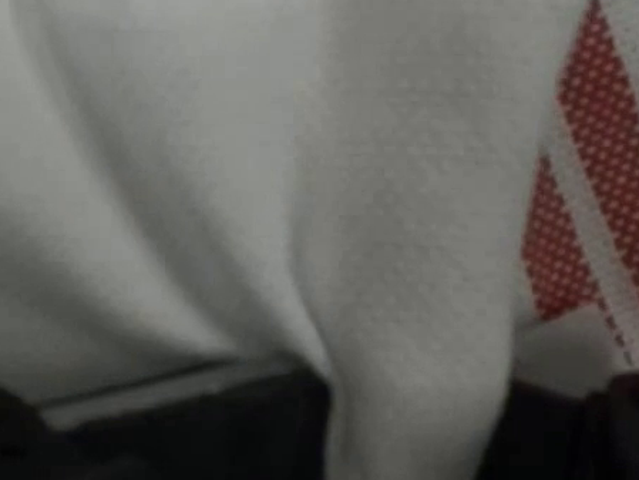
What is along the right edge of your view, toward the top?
Red material with pale dots and bands

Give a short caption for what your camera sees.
Close-up of draped pale fabric

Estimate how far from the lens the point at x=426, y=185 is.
About 13.9 cm.

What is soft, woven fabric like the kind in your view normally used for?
It is normally used for making clothes, towels or other household linens.

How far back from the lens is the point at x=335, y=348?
Its depth is about 14.2 cm.

